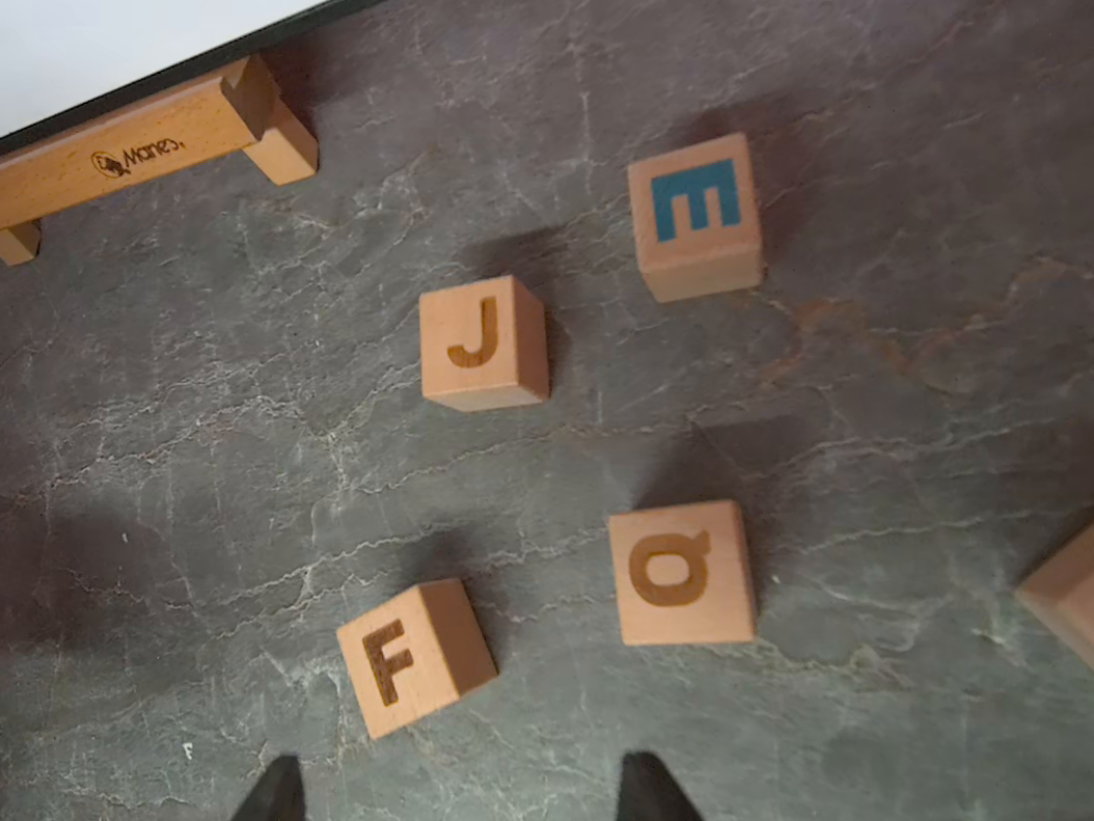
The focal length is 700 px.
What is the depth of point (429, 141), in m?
0.244
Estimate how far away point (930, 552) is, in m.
0.169
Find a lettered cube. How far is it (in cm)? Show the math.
Pixel: (676, 550)
Opposite edges: (615, 584), (748, 569)
Size in pixels = sqrt((748 - 615)^2 + (584 - 569)^2) = 134 px
Actual size: about 3.0 cm
Depth = focal length * actual size / size in pixels = 700 * 3.0 / 134 = 15.7 cm
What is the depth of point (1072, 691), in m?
0.155
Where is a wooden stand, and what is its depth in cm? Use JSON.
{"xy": [226, 113], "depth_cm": 21.0}
